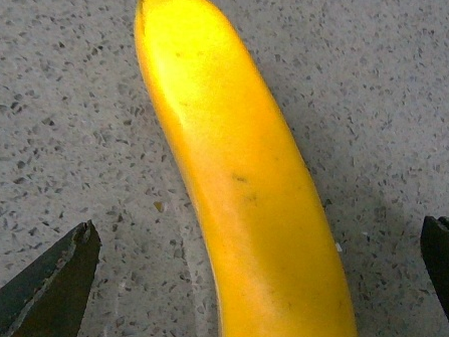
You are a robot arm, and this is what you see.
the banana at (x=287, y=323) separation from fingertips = 0.023 metres
